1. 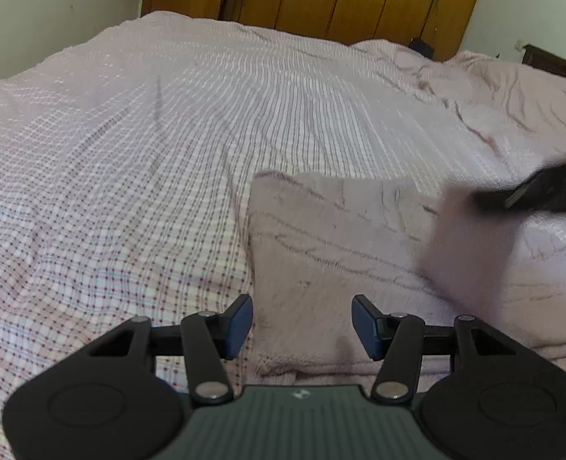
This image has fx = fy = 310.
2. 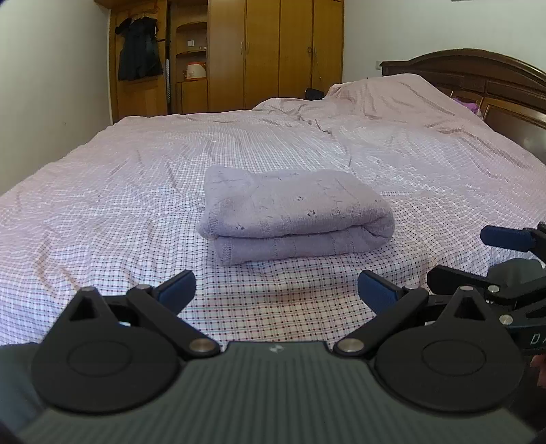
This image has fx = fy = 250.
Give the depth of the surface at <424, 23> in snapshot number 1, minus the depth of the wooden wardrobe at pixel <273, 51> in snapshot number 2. -46.8 centimetres
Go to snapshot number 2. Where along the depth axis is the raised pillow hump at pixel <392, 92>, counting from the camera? 122.5 centimetres
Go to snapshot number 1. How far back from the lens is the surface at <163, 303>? 16.4 centimetres
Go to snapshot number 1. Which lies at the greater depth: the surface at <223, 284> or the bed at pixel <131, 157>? The bed at pixel <131, 157>
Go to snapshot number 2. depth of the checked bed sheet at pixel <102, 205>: 38.1 centimetres
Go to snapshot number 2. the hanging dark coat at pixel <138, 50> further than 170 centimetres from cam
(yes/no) Yes
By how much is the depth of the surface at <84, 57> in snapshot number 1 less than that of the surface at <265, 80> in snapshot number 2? 212.3 centimetres
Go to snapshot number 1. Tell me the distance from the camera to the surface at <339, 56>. 89.0 centimetres
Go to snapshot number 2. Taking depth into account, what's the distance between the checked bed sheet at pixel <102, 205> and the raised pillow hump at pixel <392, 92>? 146.2 centimetres
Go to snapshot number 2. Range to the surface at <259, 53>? 244.2 centimetres
